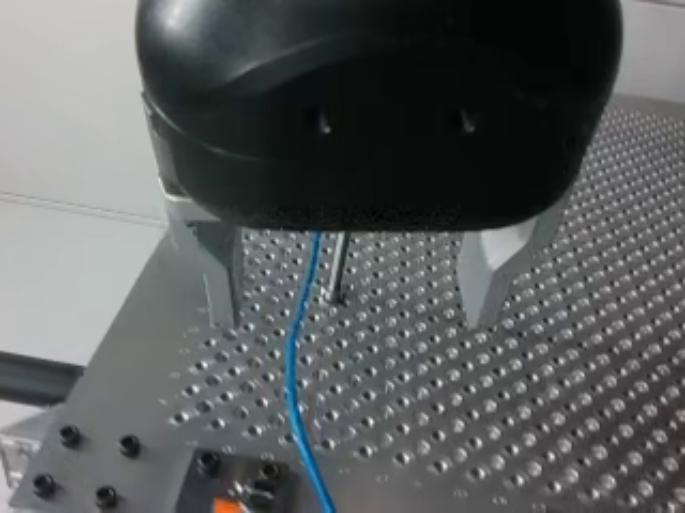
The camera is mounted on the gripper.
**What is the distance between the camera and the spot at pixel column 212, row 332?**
404 millimetres.

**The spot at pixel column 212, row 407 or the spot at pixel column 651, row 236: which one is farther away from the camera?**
The spot at pixel column 651, row 236.

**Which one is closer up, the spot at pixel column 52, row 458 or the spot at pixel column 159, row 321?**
The spot at pixel column 52, row 458.

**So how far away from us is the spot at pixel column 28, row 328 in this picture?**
1297 millimetres.

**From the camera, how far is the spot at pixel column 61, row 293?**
1391 millimetres.

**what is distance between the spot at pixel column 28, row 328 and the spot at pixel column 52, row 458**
1101 millimetres.

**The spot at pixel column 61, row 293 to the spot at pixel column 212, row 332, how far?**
1123 millimetres.

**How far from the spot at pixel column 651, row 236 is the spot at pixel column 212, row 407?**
418 millimetres.

